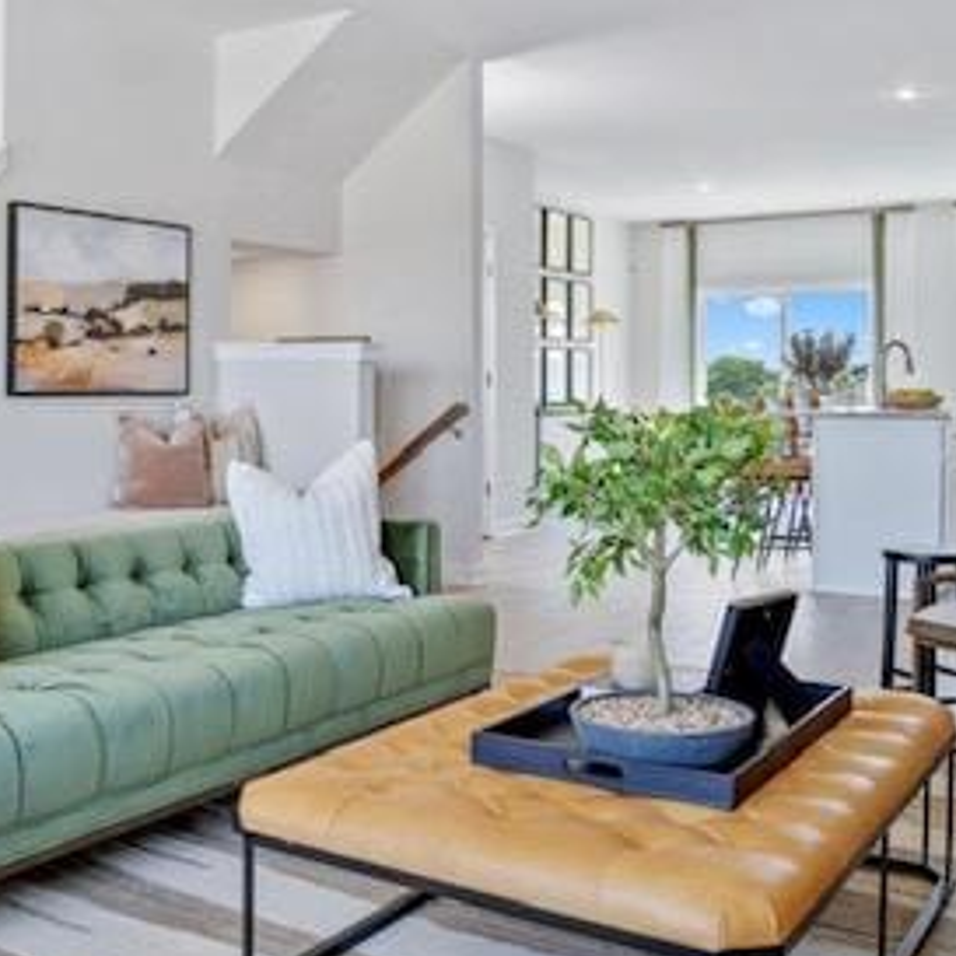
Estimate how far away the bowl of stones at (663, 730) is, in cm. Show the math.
Edges: (572, 726), (756, 731)
True size ≈ 27.2 cm
Size in pixels = √((756 - 572)² + (731 - 726)²) = 184 px
Focal length ≈ 1290 px
Depth = focal length × true size / size in pixels = 1290 × 27.2 / 184 = 190.7 cm
